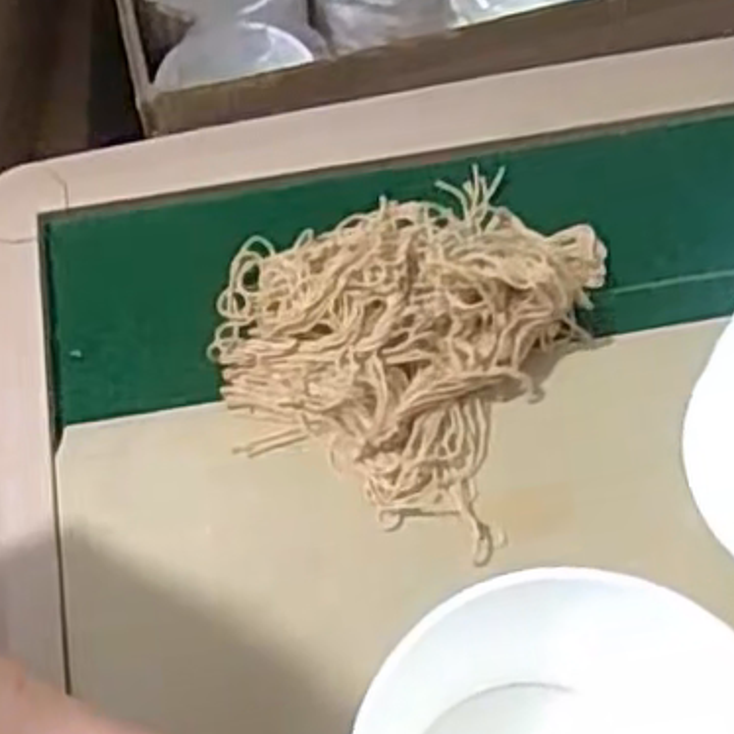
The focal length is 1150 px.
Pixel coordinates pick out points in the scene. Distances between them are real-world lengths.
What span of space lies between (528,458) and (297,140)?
24.4 centimetres

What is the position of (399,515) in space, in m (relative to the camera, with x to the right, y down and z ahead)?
(0.017, 0.076, 0.595)

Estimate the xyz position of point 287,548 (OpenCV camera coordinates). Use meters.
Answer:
(-0.041, 0.094, 0.597)

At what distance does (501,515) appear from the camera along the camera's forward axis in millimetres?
609

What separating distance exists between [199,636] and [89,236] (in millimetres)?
252

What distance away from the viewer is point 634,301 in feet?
2.170

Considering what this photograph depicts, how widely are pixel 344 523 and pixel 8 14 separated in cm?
59.8

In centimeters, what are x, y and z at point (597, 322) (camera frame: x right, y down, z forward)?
(12.9, -2.5, 65.3)

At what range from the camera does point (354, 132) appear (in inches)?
27.87

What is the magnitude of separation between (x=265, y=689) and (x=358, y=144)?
325 millimetres

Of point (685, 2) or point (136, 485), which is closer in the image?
point (136, 485)

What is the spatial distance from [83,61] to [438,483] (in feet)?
2.324

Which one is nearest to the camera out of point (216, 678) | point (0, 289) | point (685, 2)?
point (216, 678)

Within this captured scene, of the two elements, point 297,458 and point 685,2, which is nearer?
point 297,458

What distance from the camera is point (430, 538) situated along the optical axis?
59.2 centimetres

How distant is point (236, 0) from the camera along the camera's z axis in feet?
3.871

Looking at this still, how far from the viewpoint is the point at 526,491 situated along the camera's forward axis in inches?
24.10

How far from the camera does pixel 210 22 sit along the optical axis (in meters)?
1.174

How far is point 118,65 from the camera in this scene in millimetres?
1179

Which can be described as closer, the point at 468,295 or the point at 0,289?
the point at 468,295

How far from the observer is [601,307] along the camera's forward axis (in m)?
0.656

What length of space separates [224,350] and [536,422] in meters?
0.175

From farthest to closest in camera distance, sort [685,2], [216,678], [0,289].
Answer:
[685,2], [0,289], [216,678]
